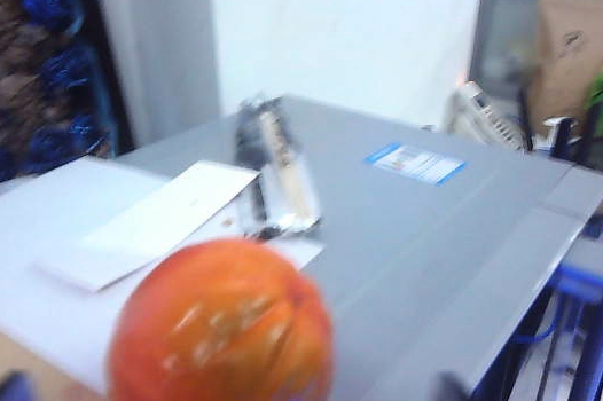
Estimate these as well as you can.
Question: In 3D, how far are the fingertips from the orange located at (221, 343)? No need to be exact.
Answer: 2 in

